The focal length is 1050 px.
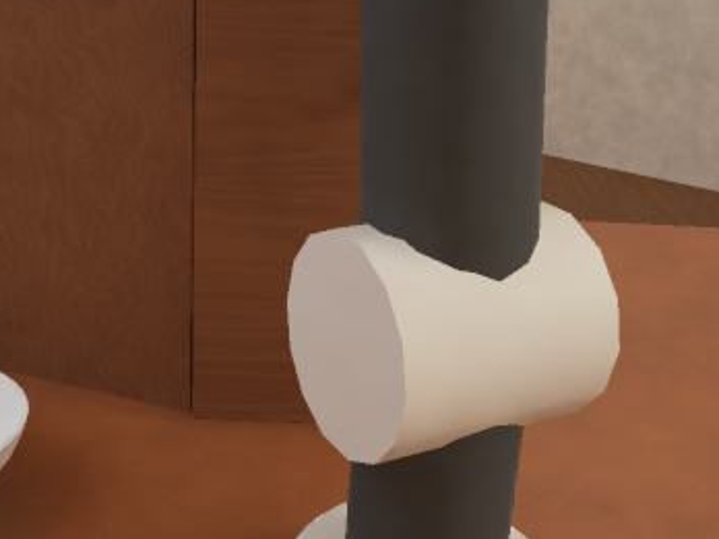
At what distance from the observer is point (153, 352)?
0.631 meters

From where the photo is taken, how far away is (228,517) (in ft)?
1.798

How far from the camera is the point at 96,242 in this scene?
2.018 feet

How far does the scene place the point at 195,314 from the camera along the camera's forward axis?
60.2 centimetres

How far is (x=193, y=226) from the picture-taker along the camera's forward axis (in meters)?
0.595

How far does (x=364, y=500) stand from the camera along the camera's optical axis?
17.11 inches

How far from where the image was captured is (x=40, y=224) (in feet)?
2.039

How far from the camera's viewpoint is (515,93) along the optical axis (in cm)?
37.2

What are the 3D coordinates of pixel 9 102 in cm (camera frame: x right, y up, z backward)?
(-20.5, 9.8, -59.8)

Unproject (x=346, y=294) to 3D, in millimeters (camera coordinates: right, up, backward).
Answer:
(-5, -9, -392)

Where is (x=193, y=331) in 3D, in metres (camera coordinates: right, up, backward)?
(-0.099, -0.037, -0.622)

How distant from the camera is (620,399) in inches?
27.36
